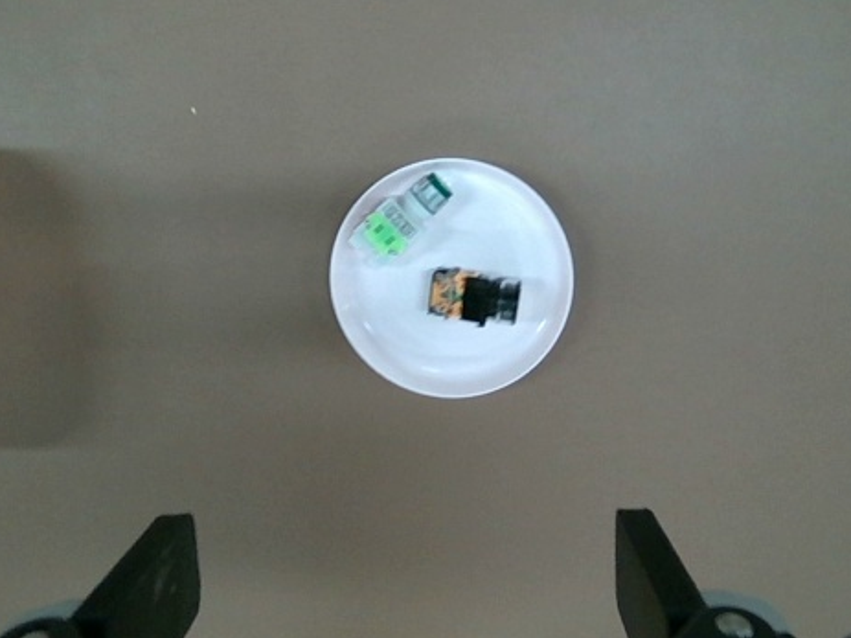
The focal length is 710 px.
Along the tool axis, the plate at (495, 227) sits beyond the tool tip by 39 cm.
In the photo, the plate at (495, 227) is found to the right of the gripper.
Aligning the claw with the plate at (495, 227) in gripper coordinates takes 5 cm to the right and 4 cm up.
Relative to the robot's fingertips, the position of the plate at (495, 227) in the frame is higher.
